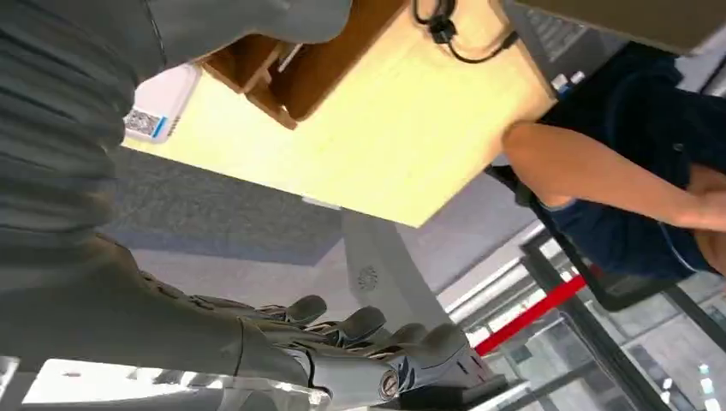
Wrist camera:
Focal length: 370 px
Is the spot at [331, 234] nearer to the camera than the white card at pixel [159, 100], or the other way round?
The white card at pixel [159, 100]
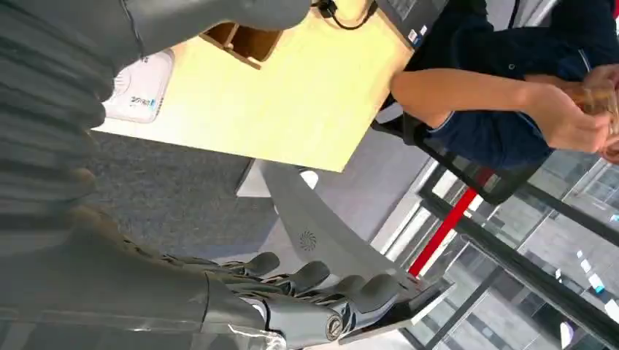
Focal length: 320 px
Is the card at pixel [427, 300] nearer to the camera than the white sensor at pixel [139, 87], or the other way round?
The white sensor
